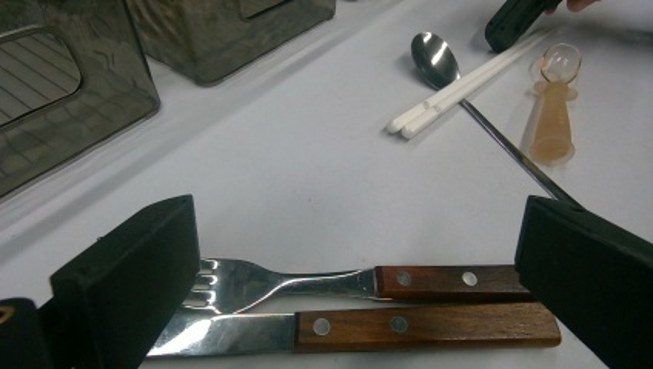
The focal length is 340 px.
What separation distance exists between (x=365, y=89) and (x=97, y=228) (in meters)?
0.172

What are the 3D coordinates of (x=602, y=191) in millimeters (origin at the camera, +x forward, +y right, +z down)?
(184, 154, 4)

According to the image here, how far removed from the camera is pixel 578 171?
193 millimetres

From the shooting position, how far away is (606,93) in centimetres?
25.0

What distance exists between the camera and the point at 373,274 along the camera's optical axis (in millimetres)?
134

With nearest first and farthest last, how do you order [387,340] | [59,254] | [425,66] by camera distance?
[387,340] < [59,254] < [425,66]

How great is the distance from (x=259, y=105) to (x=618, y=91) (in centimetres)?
27.0

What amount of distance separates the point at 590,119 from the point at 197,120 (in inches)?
10.18

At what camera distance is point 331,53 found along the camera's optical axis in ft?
0.831

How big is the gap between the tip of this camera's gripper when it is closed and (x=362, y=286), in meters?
0.038

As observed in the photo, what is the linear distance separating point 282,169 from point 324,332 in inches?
3.43

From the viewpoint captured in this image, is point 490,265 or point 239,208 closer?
point 490,265

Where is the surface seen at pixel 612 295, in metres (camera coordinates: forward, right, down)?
(0.061, 0.052, 0.020)

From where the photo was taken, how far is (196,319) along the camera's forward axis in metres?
0.119

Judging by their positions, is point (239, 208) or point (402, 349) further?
point (239, 208)

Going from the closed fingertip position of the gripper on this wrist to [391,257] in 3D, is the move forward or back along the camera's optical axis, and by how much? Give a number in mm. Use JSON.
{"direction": "forward", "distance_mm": 34}

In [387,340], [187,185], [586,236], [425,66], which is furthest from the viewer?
[425,66]

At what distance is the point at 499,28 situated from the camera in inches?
10.19

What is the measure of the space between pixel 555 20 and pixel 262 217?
35.6cm

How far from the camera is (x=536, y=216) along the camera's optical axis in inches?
2.97

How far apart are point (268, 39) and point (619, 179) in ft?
0.777

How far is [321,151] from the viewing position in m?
0.186

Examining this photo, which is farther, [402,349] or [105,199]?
[105,199]

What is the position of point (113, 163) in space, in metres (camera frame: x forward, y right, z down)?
(0.168, -0.108, -0.010)

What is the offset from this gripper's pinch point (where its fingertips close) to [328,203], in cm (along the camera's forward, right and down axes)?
(5.0, -0.8, 0.2)

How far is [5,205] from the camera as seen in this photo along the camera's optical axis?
14.8 centimetres

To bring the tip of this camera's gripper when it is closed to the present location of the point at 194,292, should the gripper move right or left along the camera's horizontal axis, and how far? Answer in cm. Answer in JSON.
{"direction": "left", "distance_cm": 5.9}
